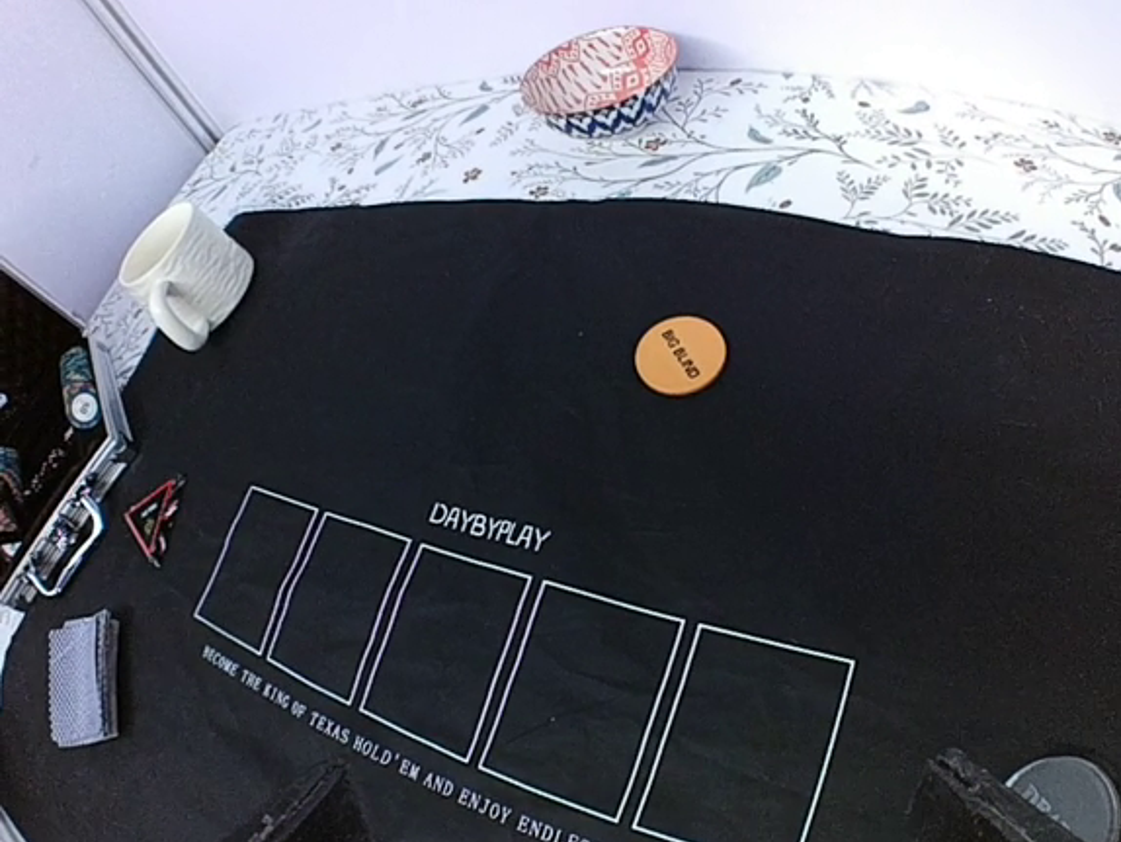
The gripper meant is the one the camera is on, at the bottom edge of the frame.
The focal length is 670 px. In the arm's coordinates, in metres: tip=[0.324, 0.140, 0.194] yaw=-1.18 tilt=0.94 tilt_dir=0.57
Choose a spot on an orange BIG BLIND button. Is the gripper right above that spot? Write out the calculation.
Orange BIG BLIND button: at (678, 358)
Spot straight below the gripper: (745, 787)
Offset right in the picture ≈ -0.017 m
Offset up in the picture ≈ 0.214 m
Picture right, in the arm's axes = (cos(yaw), sin(yaw)) = (cos(-1.18), sin(-1.18)) = (0.381, -0.925)
Picture up, in the arm's axes = (-sin(yaw), cos(yaw)) = (0.925, 0.381)
Move = offset right × picture right + offset up × picture up = -0.017 × (0.381, -0.925) + 0.214 × (0.925, 0.381) = (0.191, 0.097) m
Goal = tip + move = (0.324, 0.140) + (0.191, 0.097) = (0.515, 0.237) m
Distance to move = √(0.191² + 0.097²) = 0.214 m
Lined up (within 0.02 m)? 0.214 ≥ 0.02, so no
